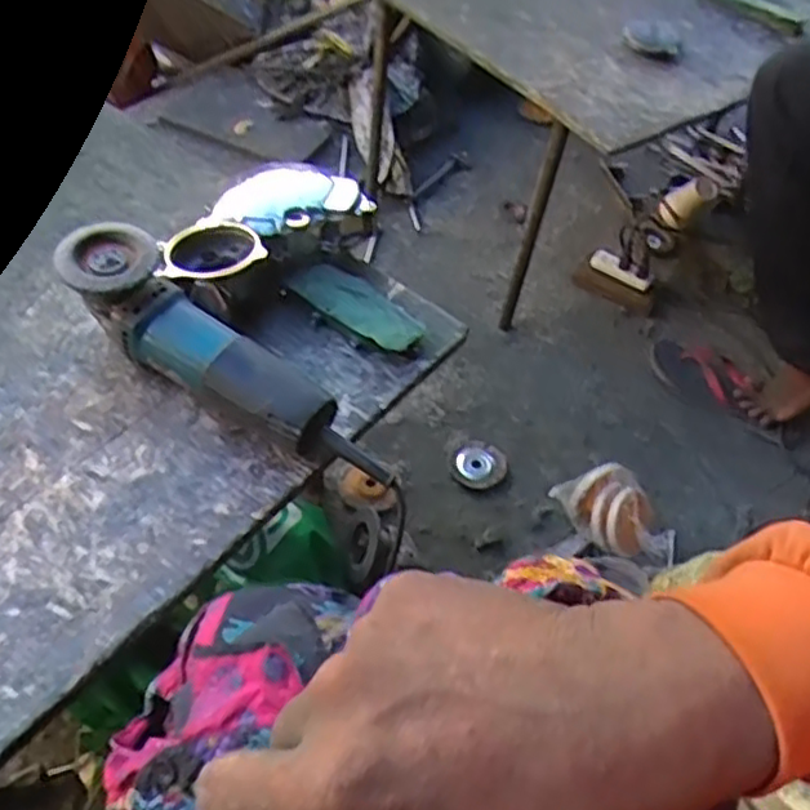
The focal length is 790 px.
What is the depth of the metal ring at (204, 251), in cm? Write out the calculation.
Endpoints: (156, 270), (268, 257)
Real span ≈ 10.5 cm
Span in the image = √((268 − 156)² + (270 − 257)²) = 113 px
Depth = focal length × real span / span in the image = 790 × 10.5 / 113 = 73.4 cm
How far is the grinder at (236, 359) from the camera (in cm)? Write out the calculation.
Endpoints: (96, 223), (387, 482)
Real span ≈ 32.8 cm
Span in the image = √((387 − 96)² + (482 − 223)²) = 390 px
Depth = focal length × real span / span in the image = 790 × 32.8 / 390 = 66.4 cm
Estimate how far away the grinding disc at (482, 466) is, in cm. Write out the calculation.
Endpoints: (450, 466), (508, 466)
Real span ≈ 8.3 cm
Span in the image = 508 − 450 = 58 px
Depth = focal length × real span / span in the image = 790 × 8.3 / 58 = 113.1 cm
